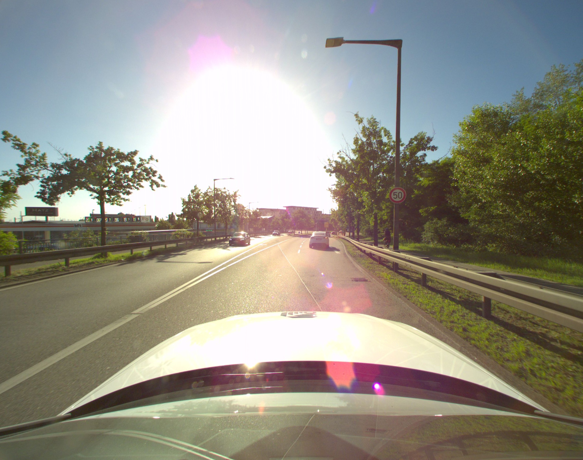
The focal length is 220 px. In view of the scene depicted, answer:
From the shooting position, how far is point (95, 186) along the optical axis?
39.5 ft

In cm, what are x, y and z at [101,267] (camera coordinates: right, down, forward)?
(-840, 164, 942)

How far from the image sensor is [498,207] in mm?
11398

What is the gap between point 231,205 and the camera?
119 feet

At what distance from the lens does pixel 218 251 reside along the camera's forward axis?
17.5m

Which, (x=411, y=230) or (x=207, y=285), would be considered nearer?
(x=207, y=285)

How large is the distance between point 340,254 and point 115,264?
1296 centimetres

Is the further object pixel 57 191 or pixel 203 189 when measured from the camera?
pixel 203 189

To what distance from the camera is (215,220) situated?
29877 millimetres

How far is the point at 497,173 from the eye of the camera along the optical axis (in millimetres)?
9962

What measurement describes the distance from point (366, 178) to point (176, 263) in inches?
431

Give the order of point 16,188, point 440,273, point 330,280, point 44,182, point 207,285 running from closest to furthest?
point 440,273 → point 207,285 → point 330,280 → point 16,188 → point 44,182

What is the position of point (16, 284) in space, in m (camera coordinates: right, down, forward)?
(-8.05, 1.59, 6.30)

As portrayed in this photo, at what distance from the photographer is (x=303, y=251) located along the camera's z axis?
1730 cm

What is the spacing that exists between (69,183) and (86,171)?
4.26ft

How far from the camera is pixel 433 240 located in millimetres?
21330

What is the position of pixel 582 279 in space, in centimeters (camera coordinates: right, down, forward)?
(742, 129, 565)

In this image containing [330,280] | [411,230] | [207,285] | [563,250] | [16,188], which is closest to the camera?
[207,285]

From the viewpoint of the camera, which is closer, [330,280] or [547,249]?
[330,280]

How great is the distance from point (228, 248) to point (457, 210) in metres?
20.9

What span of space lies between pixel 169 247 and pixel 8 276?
12.1 meters

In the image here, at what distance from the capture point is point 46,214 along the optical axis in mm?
29704

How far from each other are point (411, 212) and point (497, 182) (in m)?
17.9
